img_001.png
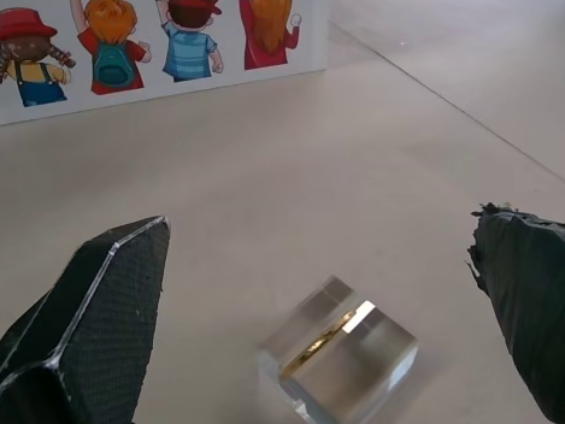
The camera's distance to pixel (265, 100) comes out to 23 cm.
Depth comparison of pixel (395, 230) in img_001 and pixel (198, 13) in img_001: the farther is pixel (198, 13) in img_001.
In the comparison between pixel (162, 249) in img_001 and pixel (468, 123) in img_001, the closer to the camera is pixel (162, 249) in img_001.
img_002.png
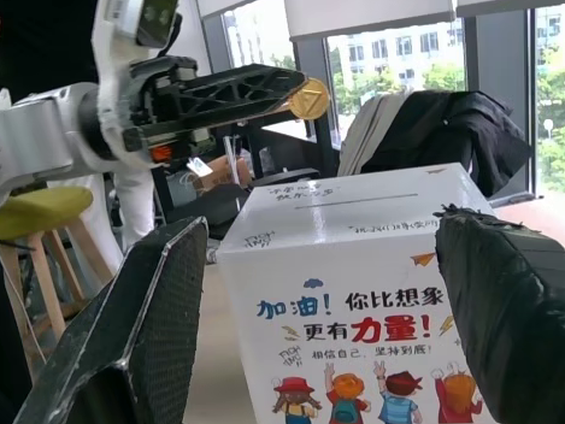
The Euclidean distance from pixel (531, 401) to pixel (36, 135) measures 31 cm.
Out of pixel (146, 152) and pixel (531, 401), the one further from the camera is pixel (146, 152).
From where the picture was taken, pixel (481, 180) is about 95 cm away.
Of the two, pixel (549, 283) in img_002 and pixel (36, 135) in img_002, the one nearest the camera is pixel (549, 283) in img_002.
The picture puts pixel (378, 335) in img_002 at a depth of 30 cm.
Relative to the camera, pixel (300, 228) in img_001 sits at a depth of 18 cm.
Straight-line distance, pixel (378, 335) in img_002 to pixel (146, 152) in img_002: 19 cm.
